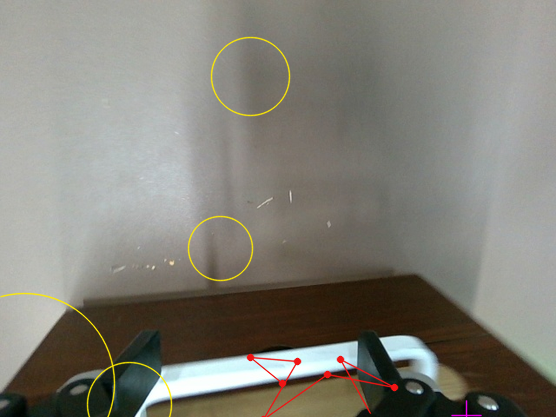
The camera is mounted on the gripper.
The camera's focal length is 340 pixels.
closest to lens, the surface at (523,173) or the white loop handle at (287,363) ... The white loop handle at (287,363).
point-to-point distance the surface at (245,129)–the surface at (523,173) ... 11.5 inches.
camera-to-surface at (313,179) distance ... 12.1 inches.
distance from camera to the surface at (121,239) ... 11.4 inches.
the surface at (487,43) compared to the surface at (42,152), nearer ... The surface at (42,152).
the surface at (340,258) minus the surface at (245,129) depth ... 2.0 inches.
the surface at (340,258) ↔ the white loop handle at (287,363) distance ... 6.2 inches.
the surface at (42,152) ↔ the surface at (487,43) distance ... 15.3 inches.
